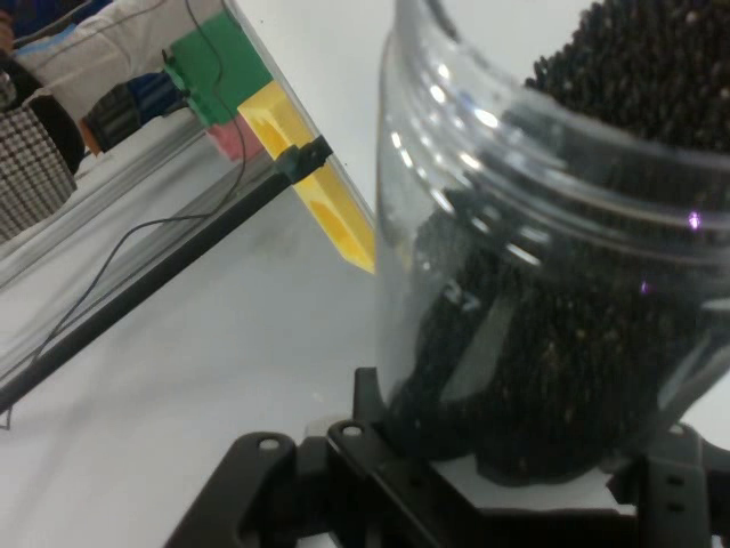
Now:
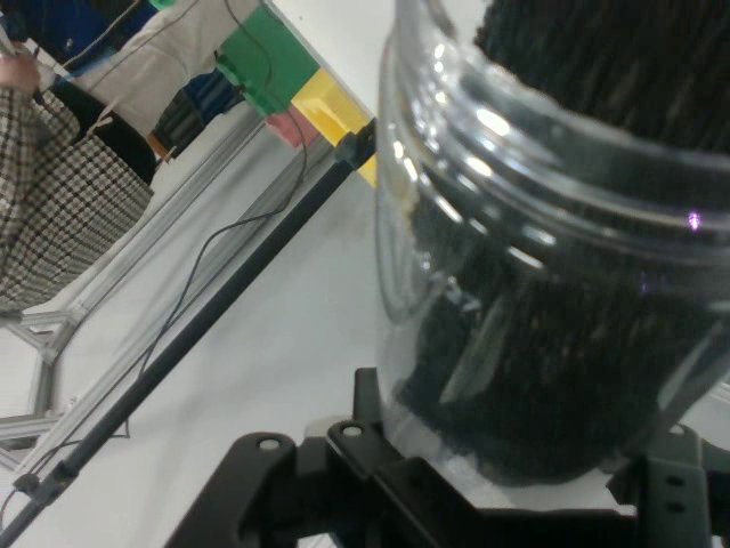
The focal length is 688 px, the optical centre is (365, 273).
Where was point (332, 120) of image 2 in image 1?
[277, 133]
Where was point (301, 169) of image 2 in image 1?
[234, 184]
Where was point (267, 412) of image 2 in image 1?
[163, 422]
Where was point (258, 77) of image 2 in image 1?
[206, 82]
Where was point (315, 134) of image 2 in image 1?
[256, 148]
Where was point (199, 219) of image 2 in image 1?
[120, 218]
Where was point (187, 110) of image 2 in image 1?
[126, 106]
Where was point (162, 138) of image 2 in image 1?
[95, 130]
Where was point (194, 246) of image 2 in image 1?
[111, 244]
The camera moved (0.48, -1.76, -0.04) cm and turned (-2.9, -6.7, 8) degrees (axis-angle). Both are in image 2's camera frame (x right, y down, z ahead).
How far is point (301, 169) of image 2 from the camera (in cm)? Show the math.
Same point in image 1: (234, 184)
Lens distortion: small
Corrected for the turn = (234, 184) rotated by (2.9, 6.7, -8) degrees = (302, 164)
Shift in y = 164 - 169 = -5 px, too small to triangulate
Depth by eye ~ 203.6 cm
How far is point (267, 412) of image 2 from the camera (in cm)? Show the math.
Same point in image 1: (163, 422)
Lens distortion: small
Corrected for the turn = (163, 422) rotated by (2.9, 6.7, -8) degrees = (269, 403)
Shift in y = 403 - 412 = -9 px, too small to triangulate
Depth by eye ~ 130.4 cm
